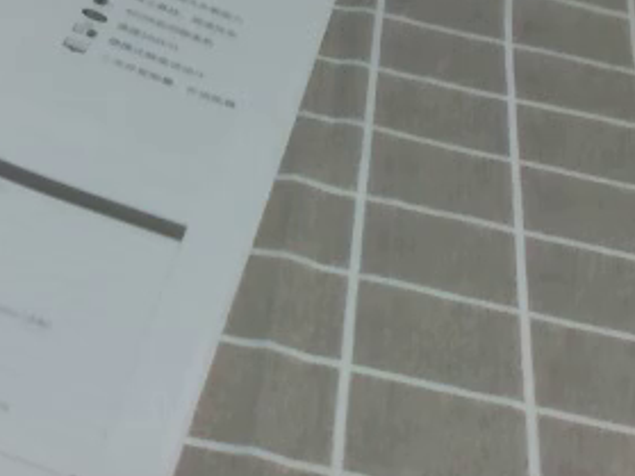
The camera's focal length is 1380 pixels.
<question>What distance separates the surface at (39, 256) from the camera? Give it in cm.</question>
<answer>~35.7 centimetres</answer>
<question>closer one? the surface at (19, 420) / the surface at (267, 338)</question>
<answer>The surface at (19, 420)</answer>
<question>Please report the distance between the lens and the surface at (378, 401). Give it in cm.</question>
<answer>~35.3 centimetres</answer>
